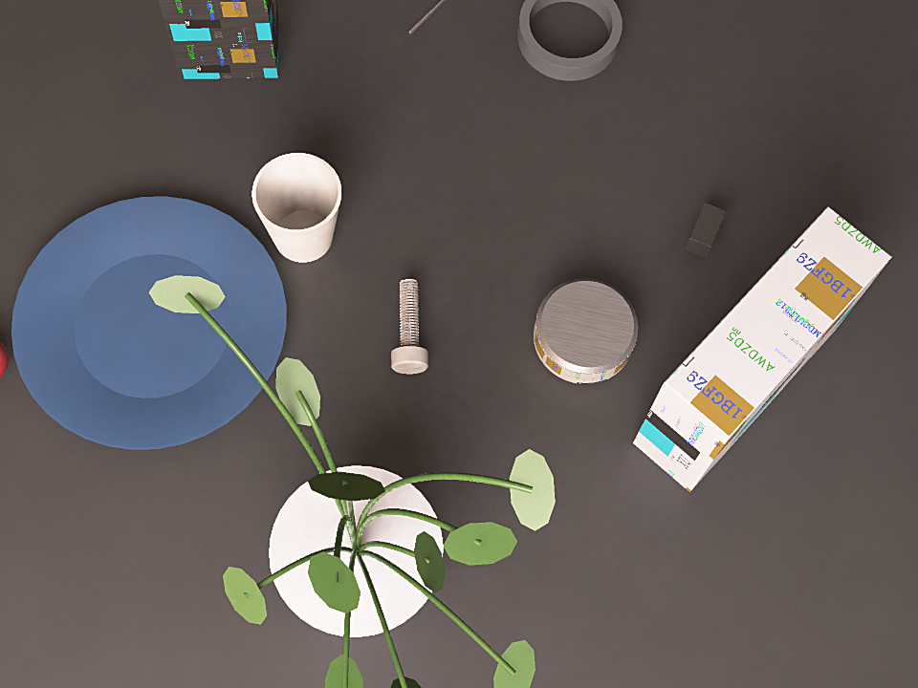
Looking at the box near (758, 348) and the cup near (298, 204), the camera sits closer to the box.
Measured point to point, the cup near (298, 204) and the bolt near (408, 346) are 16.8 cm apart.
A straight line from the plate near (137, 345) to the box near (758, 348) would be 51.0 cm long.
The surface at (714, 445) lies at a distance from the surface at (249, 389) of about 38.1 cm.
